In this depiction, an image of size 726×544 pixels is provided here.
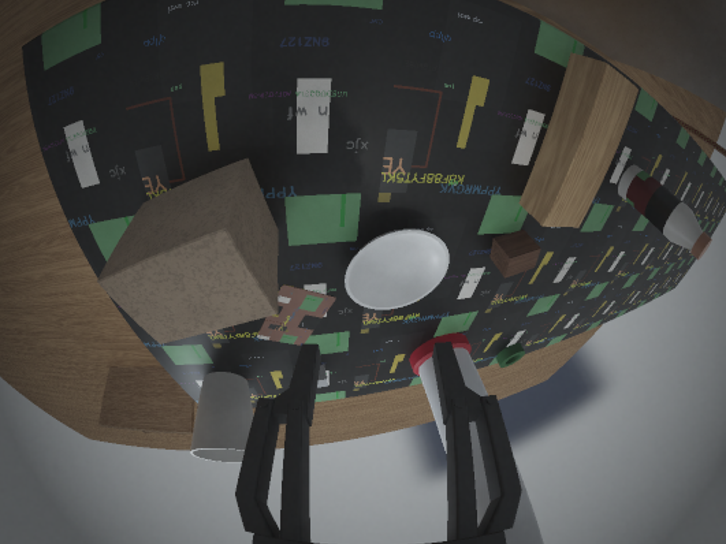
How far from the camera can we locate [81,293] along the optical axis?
44.78 inches

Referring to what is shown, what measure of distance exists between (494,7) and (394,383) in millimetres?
487

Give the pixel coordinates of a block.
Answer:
[514,253]

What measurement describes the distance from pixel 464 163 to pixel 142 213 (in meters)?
0.228

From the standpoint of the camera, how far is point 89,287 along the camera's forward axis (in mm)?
1134

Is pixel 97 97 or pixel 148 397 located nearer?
pixel 97 97

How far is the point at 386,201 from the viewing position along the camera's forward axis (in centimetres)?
21.1

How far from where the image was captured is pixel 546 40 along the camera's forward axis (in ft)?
0.432

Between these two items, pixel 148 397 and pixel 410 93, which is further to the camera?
pixel 148 397

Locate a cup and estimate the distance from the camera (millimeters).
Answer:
(222, 418), 276 millimeters

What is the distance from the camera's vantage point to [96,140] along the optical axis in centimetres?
12.0

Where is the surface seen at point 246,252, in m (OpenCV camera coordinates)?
(-0.054, -0.009, 0.128)

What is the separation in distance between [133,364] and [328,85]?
8.064ft

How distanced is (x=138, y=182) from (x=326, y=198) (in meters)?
0.136

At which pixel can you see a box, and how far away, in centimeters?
(197, 257), 11.5 centimeters

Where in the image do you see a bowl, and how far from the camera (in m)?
(397, 269), 0.258 m

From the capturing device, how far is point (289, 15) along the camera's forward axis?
4.32 inches

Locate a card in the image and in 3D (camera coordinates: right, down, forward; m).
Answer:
(296,315), at (-0.065, 0.042, 0.277)

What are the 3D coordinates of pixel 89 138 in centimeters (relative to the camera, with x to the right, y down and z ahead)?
(-18.1, -8.6, 11.7)

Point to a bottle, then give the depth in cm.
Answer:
(663,211), 18.9 cm

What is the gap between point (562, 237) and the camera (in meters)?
0.288

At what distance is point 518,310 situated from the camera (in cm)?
38.4
